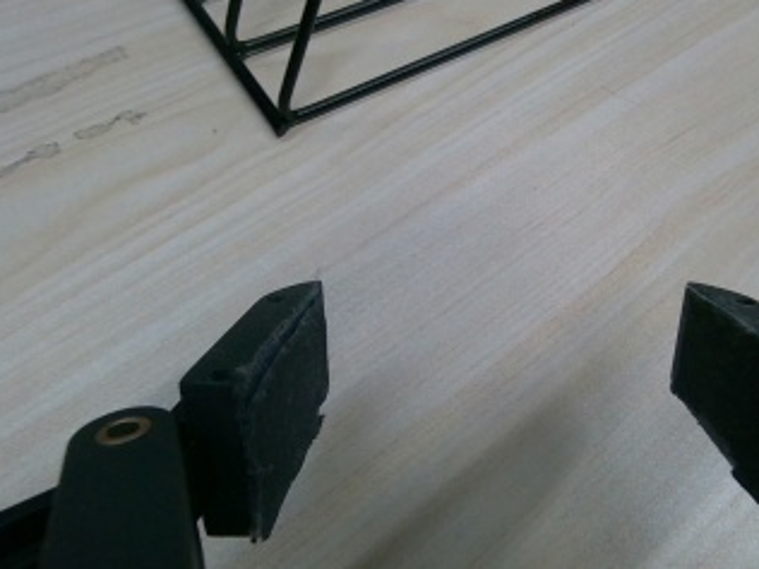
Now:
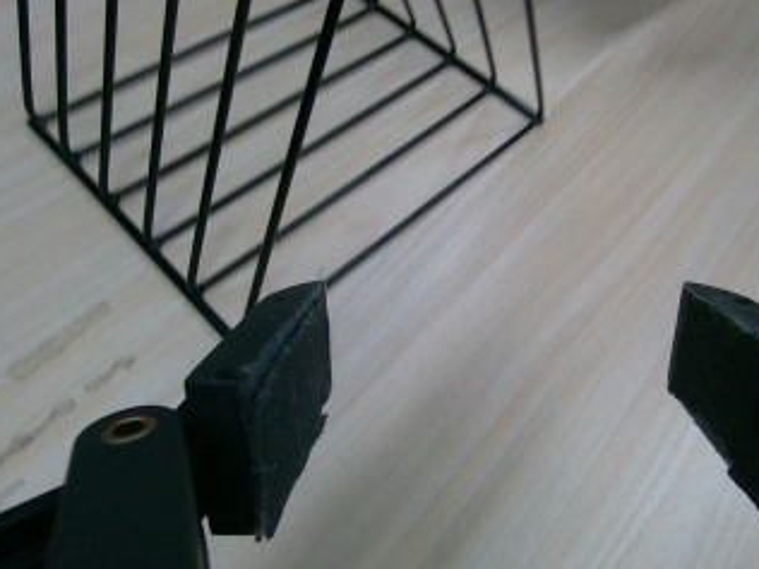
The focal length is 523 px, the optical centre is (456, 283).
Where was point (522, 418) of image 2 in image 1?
[647, 281]
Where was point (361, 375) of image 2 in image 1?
[431, 186]
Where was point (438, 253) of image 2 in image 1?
[555, 65]
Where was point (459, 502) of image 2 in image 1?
[544, 370]
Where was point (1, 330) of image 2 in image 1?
out of view
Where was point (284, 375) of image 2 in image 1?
on the gripper
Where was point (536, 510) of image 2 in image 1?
[655, 403]
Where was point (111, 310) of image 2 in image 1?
[128, 58]
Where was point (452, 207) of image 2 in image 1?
[581, 19]
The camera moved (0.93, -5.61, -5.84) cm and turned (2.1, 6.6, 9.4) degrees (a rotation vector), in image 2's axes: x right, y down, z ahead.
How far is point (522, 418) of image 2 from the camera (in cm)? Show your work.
Match in image 1: (647, 281)
Lens distortion: small
With the camera's turn undone = (647, 281) rotated by (-2.1, -6.6, -9.4) degrees = (580, 275)
Parallax in y = 275 - 418 = -143 px
Pixels from centre = 275 - 283 = -8 px
Depth = (focal length * move down - pixels from centre * move ahead) / parallax = (523 * (-5.61) - (-8) * (-5.84)) / (-143) = (-2934.03 - 46.72) / (-143) = -2980.75 / (-143) = 20.8 cm
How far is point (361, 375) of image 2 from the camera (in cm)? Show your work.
Match in image 1: (431, 186)
Lens distortion: small
With the camera's turn undone = (431, 186) rotated by (-2.1, -6.6, -9.4) degrees = (356, 215)
Parallax in y = 215 - 375 = -160 px
Pixels from centre = 215 - 283 = -68 px
Depth = (focal length * move down - pixels from centre * move ahead) / parallax = (523 * (-5.61) - (-68) * (-5.84)) / (-160) = (-2934.03 - 397.12) / (-160) = -3331.15 / (-160) = 20.8 cm
